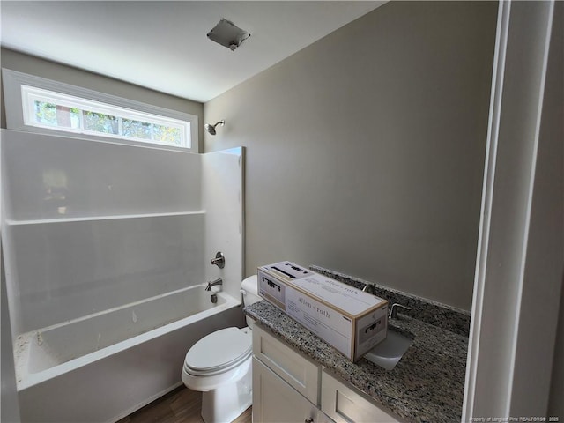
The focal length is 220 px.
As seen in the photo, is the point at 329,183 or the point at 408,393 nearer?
the point at 408,393

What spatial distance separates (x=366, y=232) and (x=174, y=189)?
2.00 metres

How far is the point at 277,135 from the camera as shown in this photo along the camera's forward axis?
1698 millimetres

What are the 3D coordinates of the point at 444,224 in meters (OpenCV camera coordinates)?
(0.73, 0.06, 1.01)

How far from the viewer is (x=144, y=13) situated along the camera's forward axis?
3.98 ft

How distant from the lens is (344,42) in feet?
4.25

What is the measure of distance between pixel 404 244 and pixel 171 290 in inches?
89.4

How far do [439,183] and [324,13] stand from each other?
1065mm

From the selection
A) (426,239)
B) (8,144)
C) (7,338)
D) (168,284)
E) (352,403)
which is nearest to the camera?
(7,338)

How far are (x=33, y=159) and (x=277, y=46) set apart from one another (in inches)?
77.5

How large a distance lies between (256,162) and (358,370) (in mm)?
1543

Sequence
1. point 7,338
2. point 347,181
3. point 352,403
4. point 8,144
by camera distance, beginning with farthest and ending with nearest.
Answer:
point 8,144, point 347,181, point 352,403, point 7,338

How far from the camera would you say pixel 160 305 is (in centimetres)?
226

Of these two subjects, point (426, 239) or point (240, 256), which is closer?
point (426, 239)

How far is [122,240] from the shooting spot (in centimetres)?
207

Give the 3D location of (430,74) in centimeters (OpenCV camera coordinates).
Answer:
(67, -62, 101)

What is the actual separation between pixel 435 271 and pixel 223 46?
1.80m

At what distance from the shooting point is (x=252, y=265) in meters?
2.03

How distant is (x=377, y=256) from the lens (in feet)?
4.04

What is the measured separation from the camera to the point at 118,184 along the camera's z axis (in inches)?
81.0

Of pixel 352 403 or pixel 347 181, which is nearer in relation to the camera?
pixel 352 403

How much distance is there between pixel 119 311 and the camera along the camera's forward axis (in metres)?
2.05

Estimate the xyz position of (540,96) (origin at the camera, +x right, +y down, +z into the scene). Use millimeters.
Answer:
(351, -156, 305)
